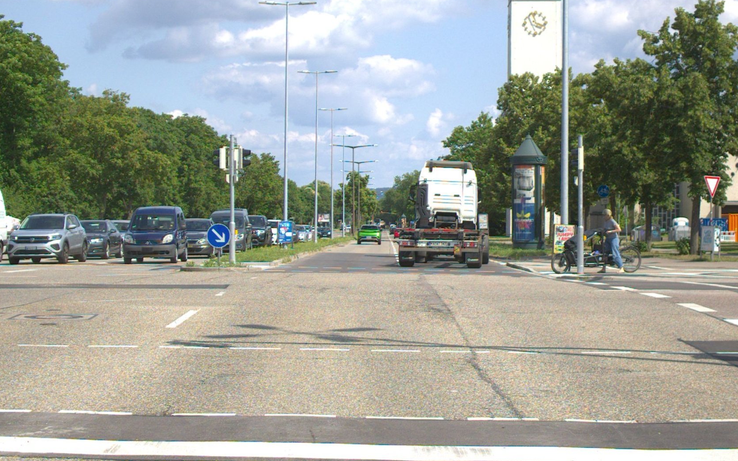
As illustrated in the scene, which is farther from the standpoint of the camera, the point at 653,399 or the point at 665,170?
the point at 665,170

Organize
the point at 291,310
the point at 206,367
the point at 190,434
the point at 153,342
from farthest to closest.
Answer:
1. the point at 291,310
2. the point at 153,342
3. the point at 206,367
4. the point at 190,434

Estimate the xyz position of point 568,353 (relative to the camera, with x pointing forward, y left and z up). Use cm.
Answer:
(1524, -200, -122)

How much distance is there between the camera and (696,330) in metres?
17.7

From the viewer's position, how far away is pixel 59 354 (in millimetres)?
14191

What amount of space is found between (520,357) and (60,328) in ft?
17.7

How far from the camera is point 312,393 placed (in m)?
11.9

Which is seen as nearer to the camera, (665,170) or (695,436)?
(695,436)

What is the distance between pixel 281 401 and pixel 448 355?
151 inches

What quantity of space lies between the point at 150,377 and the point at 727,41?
48.5m

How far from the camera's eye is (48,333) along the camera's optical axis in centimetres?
1640

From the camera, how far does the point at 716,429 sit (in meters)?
10.2

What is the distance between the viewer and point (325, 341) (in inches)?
627

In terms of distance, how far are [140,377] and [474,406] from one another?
9.86 ft

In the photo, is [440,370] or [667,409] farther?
[440,370]

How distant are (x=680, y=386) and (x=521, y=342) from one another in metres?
3.80

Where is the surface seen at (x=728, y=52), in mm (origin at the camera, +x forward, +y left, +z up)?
(58197, -13774, 6797)

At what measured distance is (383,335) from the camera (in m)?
16.9

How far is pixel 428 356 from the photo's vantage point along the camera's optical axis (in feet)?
48.1

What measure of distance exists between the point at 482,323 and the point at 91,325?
473cm

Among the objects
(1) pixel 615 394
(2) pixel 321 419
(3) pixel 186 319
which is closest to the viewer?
(2) pixel 321 419

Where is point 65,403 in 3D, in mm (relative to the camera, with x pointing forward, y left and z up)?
(10965, 2197, -1243)

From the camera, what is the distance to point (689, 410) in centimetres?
1115
